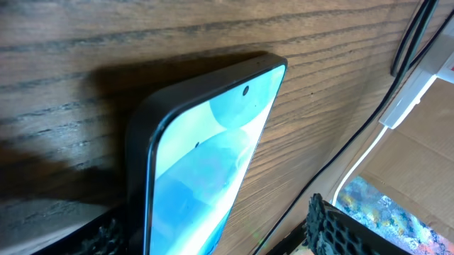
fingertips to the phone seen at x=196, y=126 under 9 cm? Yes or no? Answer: yes
